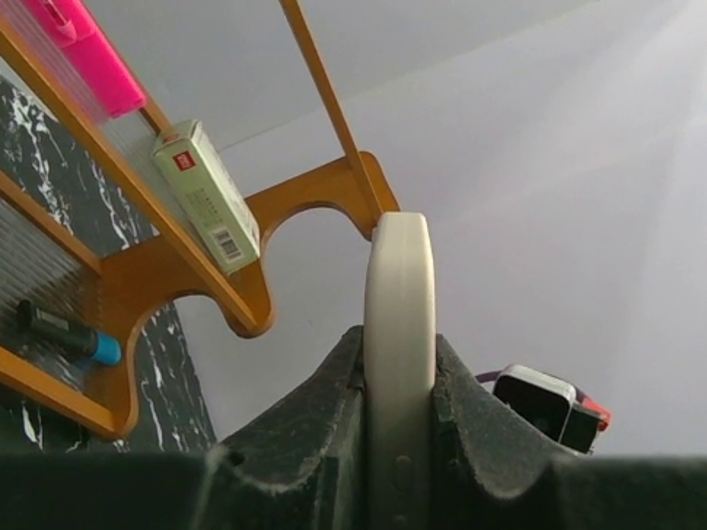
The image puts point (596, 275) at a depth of 0.788 m.
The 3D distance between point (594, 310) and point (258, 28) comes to 0.531 m.
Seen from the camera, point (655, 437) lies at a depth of 0.725 m.
